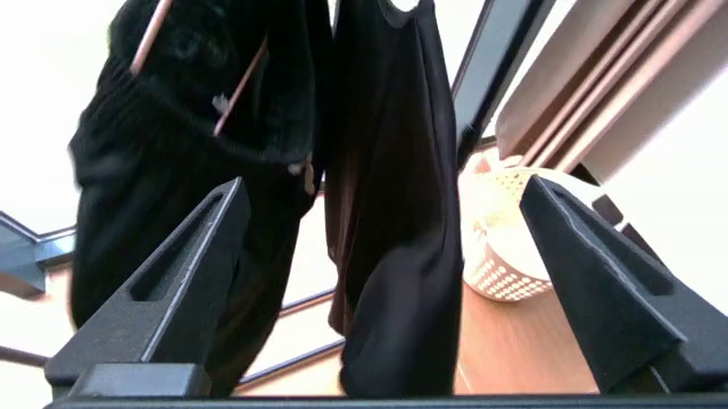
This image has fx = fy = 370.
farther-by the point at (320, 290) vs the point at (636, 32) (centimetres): 38.2
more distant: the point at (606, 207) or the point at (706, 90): point at (606, 207)
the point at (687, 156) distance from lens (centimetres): 100.9
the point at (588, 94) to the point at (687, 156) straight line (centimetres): 32.5
